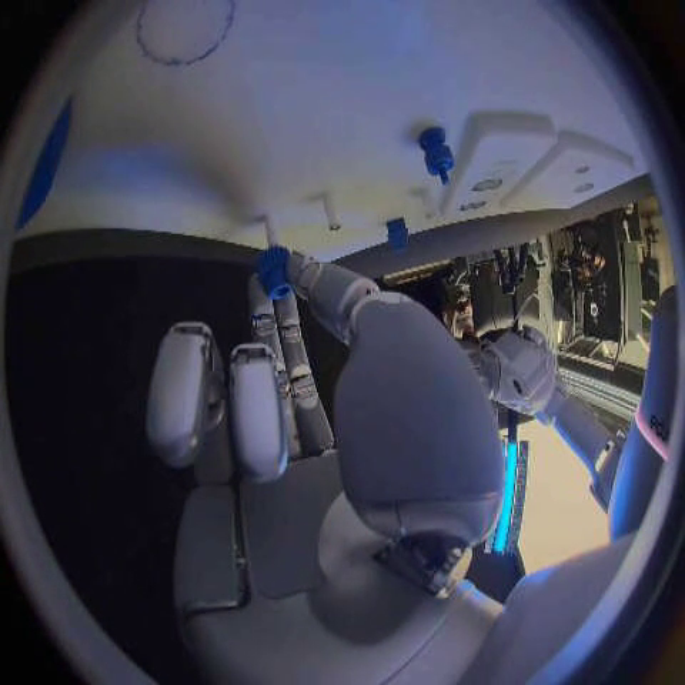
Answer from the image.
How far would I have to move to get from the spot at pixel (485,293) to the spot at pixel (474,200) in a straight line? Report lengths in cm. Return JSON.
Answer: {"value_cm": 146.6}
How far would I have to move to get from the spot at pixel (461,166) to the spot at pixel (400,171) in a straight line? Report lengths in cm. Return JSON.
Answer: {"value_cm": 4.0}
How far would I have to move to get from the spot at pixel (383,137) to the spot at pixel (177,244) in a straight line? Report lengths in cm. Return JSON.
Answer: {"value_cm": 13.9}
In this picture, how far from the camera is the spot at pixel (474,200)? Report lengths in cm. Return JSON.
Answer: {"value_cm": 12.6}
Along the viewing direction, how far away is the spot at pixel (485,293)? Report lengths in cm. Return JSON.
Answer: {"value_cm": 117.9}
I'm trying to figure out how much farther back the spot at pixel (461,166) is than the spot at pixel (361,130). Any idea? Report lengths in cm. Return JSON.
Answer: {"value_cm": 2.1}
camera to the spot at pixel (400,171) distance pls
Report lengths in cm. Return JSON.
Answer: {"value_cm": 9.7}
